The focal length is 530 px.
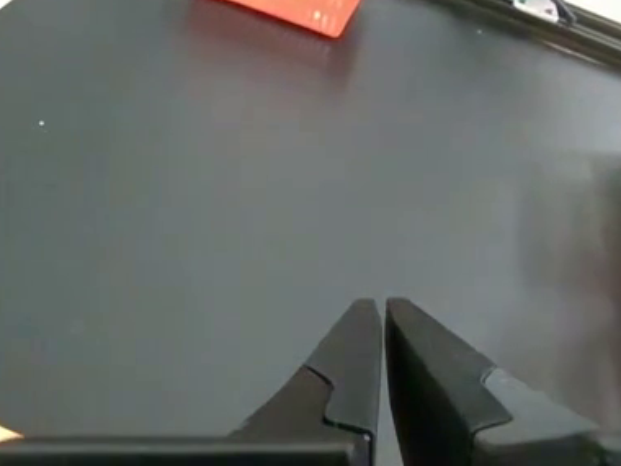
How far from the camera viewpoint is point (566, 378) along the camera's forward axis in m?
0.290

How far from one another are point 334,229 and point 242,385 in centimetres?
10.9

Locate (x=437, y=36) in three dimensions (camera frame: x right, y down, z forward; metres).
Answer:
(0.117, -0.180, 0.484)

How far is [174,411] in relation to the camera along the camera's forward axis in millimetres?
238

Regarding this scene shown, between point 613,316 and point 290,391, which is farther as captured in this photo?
point 613,316

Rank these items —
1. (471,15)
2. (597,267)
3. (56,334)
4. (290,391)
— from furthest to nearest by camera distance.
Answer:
1. (471,15)
2. (597,267)
3. (56,334)
4. (290,391)

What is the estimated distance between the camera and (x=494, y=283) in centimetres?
32.0

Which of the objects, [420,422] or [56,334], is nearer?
[420,422]

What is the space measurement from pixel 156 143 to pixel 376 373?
28.3 cm

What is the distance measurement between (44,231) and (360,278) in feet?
0.544

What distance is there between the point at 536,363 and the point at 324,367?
25.7 centimetres

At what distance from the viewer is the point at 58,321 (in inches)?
9.78

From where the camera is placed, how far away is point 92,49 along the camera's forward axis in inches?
14.35

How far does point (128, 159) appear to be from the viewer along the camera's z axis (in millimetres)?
314

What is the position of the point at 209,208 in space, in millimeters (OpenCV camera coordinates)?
(-56, -14, 306)

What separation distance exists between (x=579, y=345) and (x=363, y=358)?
27.8cm

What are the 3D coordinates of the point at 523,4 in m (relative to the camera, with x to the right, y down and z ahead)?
(0.214, -0.230, 0.523)

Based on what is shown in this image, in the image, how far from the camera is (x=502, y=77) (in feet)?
1.533

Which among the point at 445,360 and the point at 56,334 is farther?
the point at 56,334

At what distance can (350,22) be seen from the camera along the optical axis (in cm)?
46.4

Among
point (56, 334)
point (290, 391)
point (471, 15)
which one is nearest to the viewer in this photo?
point (290, 391)

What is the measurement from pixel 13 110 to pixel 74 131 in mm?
36

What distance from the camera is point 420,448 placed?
7.6cm
